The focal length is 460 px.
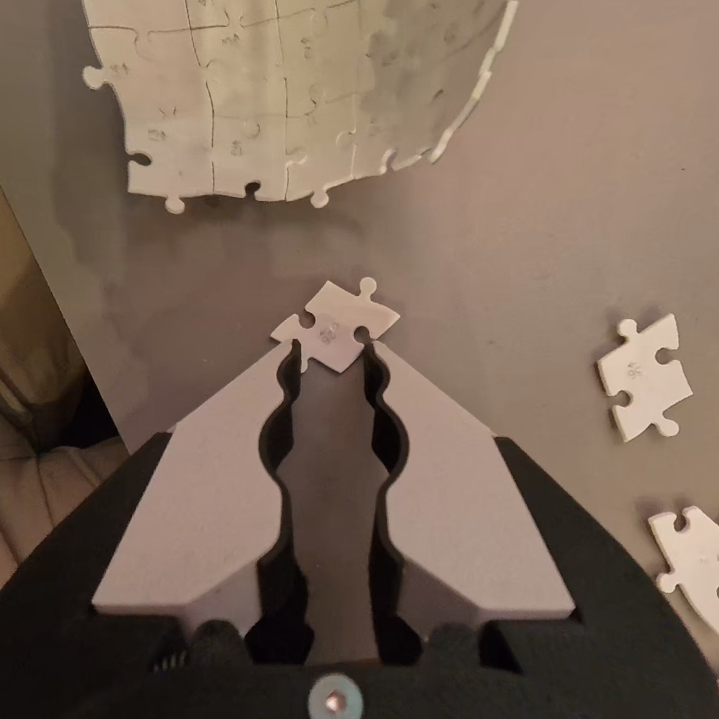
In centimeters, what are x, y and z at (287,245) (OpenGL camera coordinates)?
(-2.6, 3.8, -16.1)

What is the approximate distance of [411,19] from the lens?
5.17 inches

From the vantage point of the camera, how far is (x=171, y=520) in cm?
7.2

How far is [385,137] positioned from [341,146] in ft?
0.054

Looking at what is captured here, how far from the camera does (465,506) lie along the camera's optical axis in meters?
0.078

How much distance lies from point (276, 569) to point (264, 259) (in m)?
0.116

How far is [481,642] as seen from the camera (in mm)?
62

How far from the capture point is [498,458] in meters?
0.090

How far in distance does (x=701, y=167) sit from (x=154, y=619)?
0.671ft

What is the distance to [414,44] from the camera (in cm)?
13.2

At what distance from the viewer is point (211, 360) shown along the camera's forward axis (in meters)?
0.155

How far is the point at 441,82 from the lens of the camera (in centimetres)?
12.3

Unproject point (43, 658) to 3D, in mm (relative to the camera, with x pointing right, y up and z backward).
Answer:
(-39, -38, -52)

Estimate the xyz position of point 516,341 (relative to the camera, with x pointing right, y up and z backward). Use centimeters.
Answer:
(5.2, 0.5, -15.8)

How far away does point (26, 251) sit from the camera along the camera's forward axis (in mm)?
242
